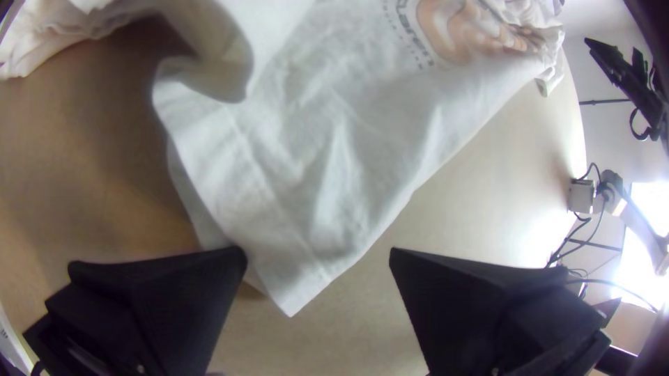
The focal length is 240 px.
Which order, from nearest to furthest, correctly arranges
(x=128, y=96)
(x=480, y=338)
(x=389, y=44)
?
1. (x=480, y=338)
2. (x=128, y=96)
3. (x=389, y=44)

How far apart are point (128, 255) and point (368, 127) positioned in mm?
156

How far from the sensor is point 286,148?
0.12m

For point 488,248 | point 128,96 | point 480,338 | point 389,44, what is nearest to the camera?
point 480,338

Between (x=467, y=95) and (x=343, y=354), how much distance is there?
0.21 metres

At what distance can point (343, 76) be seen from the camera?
127 millimetres

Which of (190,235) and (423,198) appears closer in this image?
(190,235)

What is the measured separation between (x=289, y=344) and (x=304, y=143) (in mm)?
124

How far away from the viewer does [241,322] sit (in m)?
0.12

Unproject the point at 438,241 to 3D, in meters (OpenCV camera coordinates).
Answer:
(0.088, 0.036, 0.158)

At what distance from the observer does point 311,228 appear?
116 millimetres

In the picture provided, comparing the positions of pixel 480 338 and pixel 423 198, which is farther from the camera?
pixel 423 198

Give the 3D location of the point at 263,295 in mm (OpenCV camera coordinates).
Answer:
(-31, 58, 125)

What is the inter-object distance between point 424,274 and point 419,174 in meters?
0.07

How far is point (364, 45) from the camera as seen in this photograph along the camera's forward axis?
0.13 meters

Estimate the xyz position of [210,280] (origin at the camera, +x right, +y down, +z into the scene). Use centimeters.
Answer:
(-3.8, 3.1, 7.5)

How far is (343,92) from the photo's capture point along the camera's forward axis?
0.414 ft

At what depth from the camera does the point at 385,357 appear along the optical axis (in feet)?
0.51

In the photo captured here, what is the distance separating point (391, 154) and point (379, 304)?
0.10 meters

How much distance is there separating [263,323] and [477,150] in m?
0.20

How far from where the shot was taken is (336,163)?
0.12 meters

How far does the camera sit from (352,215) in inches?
4.80

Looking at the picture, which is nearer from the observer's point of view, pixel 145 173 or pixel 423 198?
pixel 145 173
